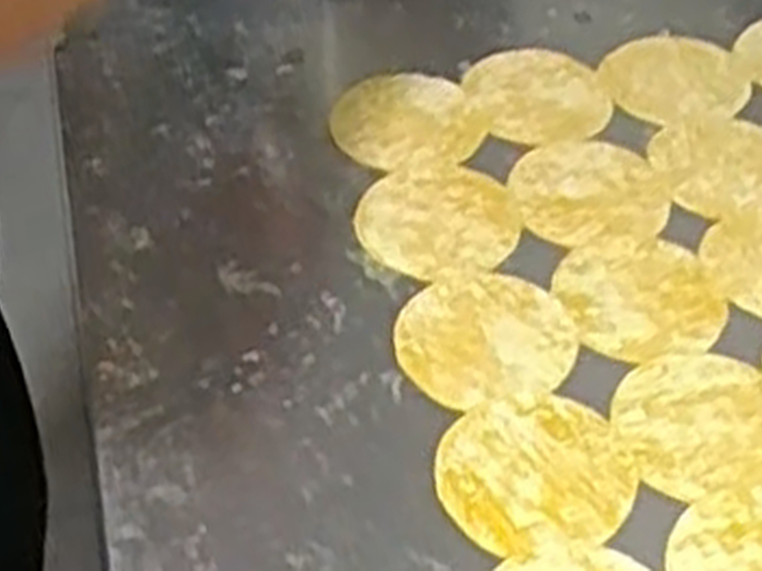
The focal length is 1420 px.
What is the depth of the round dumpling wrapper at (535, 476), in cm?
60.4
